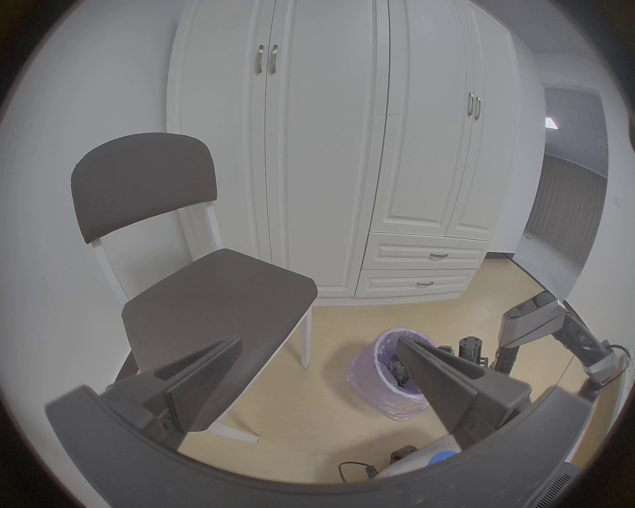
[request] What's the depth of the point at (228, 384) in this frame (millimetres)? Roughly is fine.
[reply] 190 millimetres
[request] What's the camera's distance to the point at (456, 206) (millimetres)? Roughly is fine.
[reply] 624 millimetres
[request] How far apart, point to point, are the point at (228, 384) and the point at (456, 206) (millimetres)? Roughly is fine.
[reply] 962 millimetres
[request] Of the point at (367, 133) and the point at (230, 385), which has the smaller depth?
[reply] the point at (230, 385)
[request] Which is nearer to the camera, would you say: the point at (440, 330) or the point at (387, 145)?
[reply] the point at (387, 145)
